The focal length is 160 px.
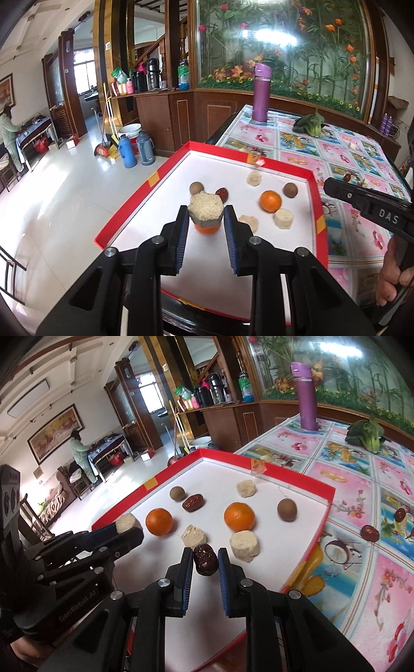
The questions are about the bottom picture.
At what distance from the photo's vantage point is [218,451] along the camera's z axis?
0.28 metres

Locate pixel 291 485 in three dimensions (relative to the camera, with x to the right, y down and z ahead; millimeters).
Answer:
(121, -36, 198)

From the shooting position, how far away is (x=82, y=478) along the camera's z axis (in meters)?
2.80

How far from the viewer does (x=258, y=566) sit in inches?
5.44

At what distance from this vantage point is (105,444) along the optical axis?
286.1cm

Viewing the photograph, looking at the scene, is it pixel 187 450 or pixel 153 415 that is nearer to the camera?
pixel 187 450

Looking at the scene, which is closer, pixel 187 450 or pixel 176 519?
pixel 176 519

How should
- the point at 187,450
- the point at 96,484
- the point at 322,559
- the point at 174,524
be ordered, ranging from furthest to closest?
1. the point at 96,484
2. the point at 187,450
3. the point at 174,524
4. the point at 322,559

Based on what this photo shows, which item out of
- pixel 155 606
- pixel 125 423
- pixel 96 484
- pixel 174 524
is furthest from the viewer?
pixel 125 423

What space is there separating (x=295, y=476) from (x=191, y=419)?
2.01 meters

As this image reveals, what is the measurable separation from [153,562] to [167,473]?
177mm

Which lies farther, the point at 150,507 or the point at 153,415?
the point at 153,415

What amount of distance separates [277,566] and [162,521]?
0.13m

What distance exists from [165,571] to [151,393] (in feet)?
17.85

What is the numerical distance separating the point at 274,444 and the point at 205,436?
5.562 ft

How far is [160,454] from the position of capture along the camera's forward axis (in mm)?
2997

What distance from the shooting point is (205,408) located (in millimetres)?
1374

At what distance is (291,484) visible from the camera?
0.648 feet

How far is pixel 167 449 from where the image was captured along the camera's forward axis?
10.163 feet

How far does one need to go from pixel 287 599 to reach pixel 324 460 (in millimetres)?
305

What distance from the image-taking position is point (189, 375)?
151.5 cm

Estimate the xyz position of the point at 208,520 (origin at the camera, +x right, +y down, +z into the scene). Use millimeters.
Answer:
(5, 12, 197)

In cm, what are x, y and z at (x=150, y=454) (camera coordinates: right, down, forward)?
(-113.4, -117.9, 306.5)
